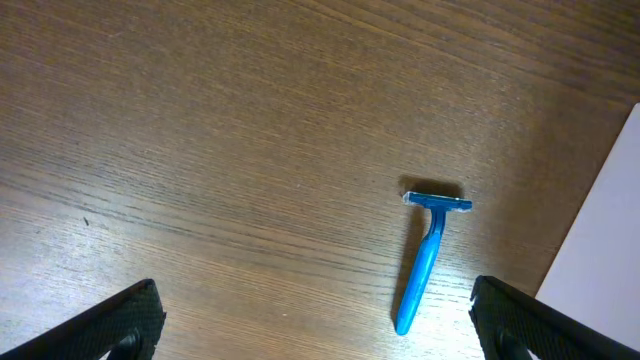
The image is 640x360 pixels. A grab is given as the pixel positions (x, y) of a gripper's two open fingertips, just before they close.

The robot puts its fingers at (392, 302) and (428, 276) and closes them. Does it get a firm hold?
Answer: No

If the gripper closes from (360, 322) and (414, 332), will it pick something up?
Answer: No

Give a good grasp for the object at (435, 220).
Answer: [[394, 259], [440, 272]]

